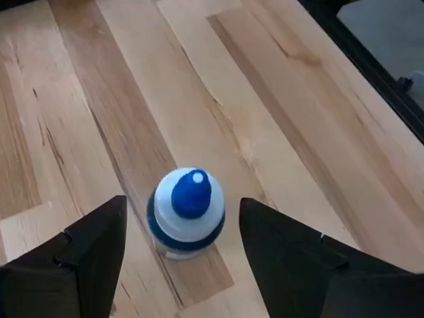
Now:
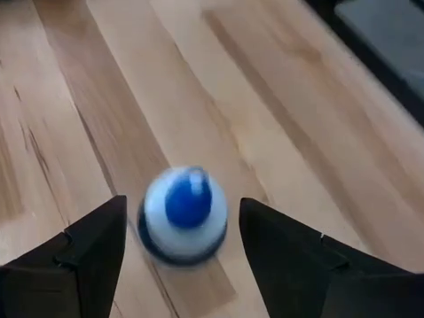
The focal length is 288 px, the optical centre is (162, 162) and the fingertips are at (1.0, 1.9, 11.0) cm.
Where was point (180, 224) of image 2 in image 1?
[183, 218]
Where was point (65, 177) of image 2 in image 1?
[79, 171]
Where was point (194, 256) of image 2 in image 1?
[195, 244]
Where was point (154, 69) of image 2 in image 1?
[162, 72]
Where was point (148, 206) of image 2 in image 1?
[157, 200]
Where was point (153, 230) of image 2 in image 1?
[160, 222]
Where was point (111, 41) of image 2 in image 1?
[122, 44]
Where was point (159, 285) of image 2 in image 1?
[162, 270]
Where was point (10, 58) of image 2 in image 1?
[27, 59]
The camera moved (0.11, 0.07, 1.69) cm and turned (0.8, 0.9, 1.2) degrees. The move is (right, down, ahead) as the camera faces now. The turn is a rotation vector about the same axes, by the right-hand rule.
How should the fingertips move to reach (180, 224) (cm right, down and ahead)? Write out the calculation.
Same point in image 1: (183, 218)
Lens distortion: small
With the camera's turn undone = (183, 218) rotated by (-0.8, -0.9, -1.2) degrees = (180, 222)
Disparity in y = 222 - 224 = -2 px, too small to triangulate
Estimated depth ≈ 8.4 cm
Right of the camera = (x - centre x) × depth / focal length = (180 - 162) × 8.4 / 288 = 0.5 cm
Down from the camera = (y - centre y) × depth / focal length = (224 - 162) × 8.4 / 288 = 1.8 cm
From the fingertips = (right, down, depth) - fingertips = (0.5, 1.8, 8.4) - (1.0, 1.9, 11.0) = (-0.5, -0.1, -2.6) cm
Between the fingers? yes
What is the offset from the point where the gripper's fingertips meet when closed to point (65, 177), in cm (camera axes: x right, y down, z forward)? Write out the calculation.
Same point in image 1: (79, 171)
Lens distortion: small
With the camera's turn undone = (79, 171) rotated by (-0.8, -0.9, -1.2) degrees = (74, 177)
Disparity in x = 74 - 65 = 9 px, too small to triangulate
Estimated depth ≈ 19.7 cm
Right of the camera = (x - centre x) × depth / focal length = (65 - 162) × 19.7 / 288 = -6.6 cm
Down from the camera = (y - centre y) × depth / focal length = (177 - 162) × 19.7 / 288 = 1.0 cm
From the fingertips = (right, down, depth) - fingertips = (-6.6, 1.0, 19.7) - (1.0, 1.9, 11.0) = (-7.6, -0.9, 8.7) cm
Between the fingers? no
